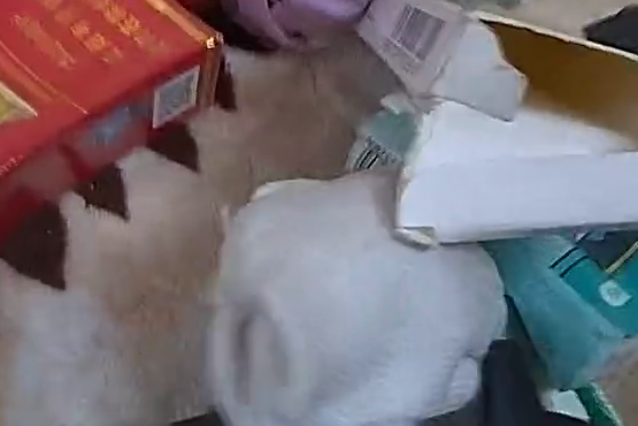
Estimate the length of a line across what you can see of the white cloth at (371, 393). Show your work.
True span ≈ 3.8 cm
Endpoints: (217, 404), (478, 387)
Apparent span = √((478 - 217)² + (404 - 387)²) = 262 px
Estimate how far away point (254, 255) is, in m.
0.098
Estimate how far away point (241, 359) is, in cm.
9.4
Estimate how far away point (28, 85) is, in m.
0.126
